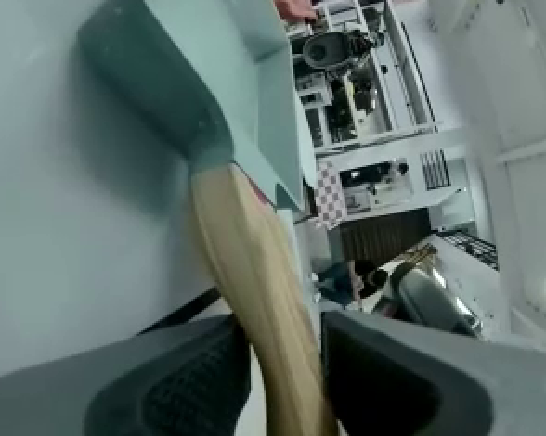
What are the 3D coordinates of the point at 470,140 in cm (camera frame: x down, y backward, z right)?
(-94.9, -304.4, 255.4)

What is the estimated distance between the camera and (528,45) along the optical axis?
1.761m

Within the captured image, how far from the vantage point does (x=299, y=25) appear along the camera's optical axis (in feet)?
9.486

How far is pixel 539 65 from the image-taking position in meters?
1.733

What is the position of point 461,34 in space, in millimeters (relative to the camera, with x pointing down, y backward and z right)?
(-2446, -2850, 2580)

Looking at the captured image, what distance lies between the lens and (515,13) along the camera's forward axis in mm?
1725

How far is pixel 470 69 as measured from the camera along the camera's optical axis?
289.8 cm

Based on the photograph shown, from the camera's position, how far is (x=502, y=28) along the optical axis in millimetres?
2020

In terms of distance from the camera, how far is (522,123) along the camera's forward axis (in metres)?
2.319

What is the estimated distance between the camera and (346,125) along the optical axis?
3227mm

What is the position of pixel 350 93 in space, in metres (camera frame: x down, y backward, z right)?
(-1.456, -3.012, 0.907)

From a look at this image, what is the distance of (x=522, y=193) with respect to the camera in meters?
2.685
